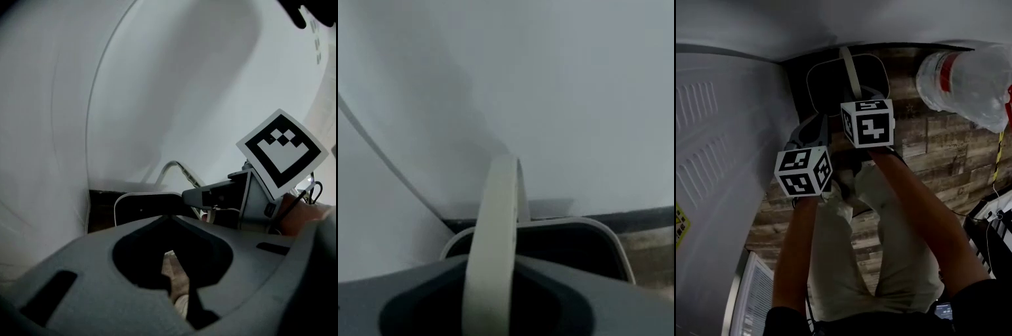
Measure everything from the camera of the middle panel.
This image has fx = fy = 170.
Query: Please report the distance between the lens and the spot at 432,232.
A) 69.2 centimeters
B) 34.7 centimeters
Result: B)
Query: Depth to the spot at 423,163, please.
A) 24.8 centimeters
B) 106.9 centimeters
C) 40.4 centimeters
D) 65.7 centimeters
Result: A)
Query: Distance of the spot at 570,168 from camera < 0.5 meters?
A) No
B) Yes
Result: B)
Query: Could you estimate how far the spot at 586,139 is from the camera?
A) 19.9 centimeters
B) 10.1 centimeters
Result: A)
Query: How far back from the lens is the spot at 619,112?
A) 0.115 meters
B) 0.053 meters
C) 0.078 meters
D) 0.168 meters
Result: D)
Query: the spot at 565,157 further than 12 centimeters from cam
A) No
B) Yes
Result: B)
